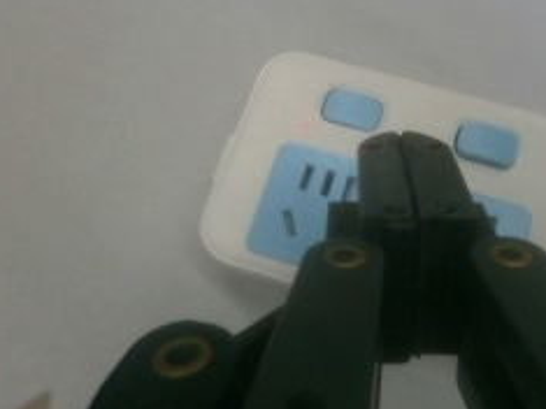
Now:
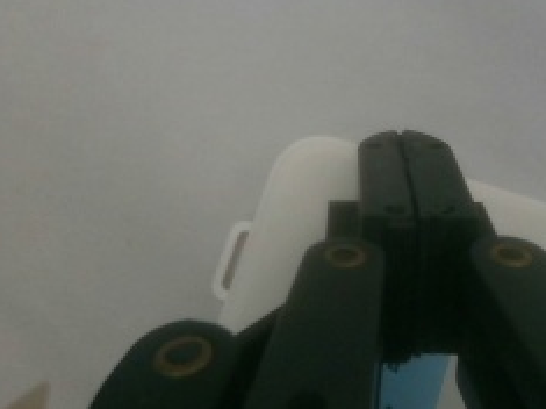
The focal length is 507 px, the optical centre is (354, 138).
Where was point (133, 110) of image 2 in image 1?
[154, 62]
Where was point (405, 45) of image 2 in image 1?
[359, 16]
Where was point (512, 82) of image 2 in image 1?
[439, 40]
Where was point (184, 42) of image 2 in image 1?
[194, 16]
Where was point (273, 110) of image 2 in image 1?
[260, 61]
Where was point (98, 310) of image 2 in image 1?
[121, 204]
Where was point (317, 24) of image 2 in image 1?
[293, 3]
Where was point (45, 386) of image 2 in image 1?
[75, 262]
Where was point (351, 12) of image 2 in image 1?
out of view
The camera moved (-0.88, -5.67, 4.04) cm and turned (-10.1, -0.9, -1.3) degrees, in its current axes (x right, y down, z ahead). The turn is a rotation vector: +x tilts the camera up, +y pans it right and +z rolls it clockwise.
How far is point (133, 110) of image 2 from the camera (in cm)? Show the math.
Match in image 1: (154, 62)
Lens distortion: small
With the camera's turn undone = (154, 62) rotated by (10.1, 0.9, 1.3) degrees = (157, -37)
Disparity in y = -37 - 110 = -147 px
Pixels from centre = -37 - 138 = -175 px
Depth = (focal length · move down - pixels from centre · move ahead) / disparity = (507 · (-5.67) - (-175) · 4.04) / (-147) = (-2874.69 - (-707)) / (-147) = -2167.69 / (-147) = 14.7 cm
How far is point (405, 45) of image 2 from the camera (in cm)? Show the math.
Match in image 1: (359, 16)
Lens distortion: small
With the camera's turn undone = (359, 16) rotated by (10.1, 0.9, 1.3) degrees = (372, -84)
Disparity in y = -84 - 45 = -129 px
Pixels from centre = -84 - 138 = -222 px
Depth = (focal length · move down - pixels from centre · move ahead) / disparity = (507 · (-5.67) - (-222) · 4.04) / (-129) = (-2874.69 - (-896.88)) / (-129) = -1977.81 / (-129) = 15.3 cm
